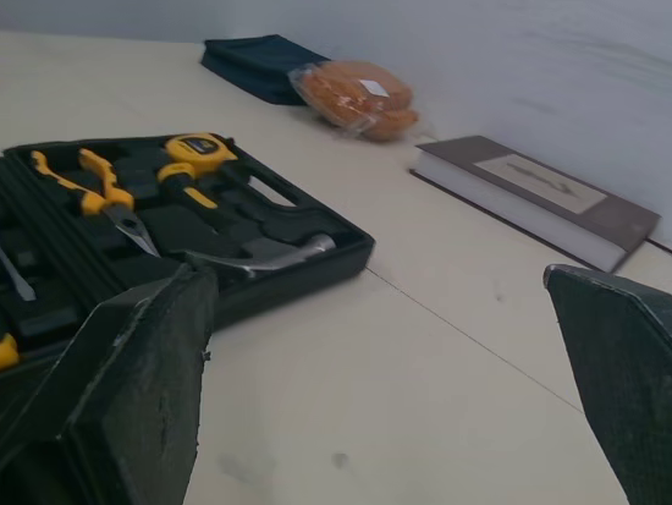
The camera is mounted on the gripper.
lens-to-spot at pixel (165,154) distance (inches) = 17.3
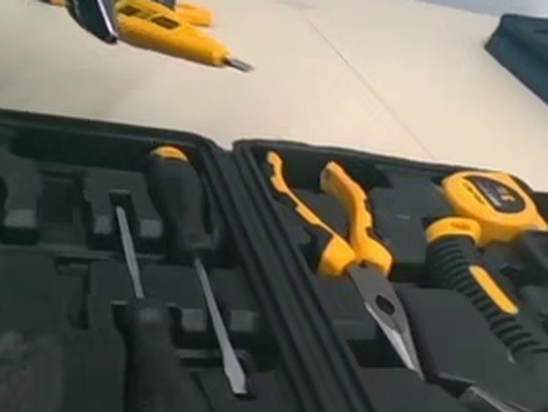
lens-to-spot at pixel (244,213) distance (inches) = 13.5
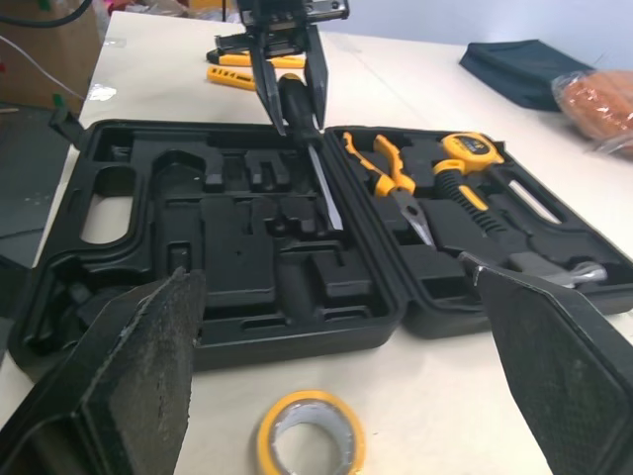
lens-to-spot at pixel (553,346) distance (inches) = 2.7
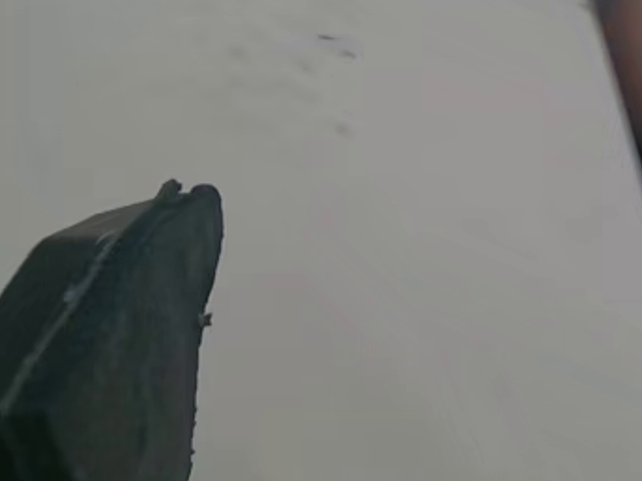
lens-to-spot at pixel (53,377) distance (inches) = 2.4
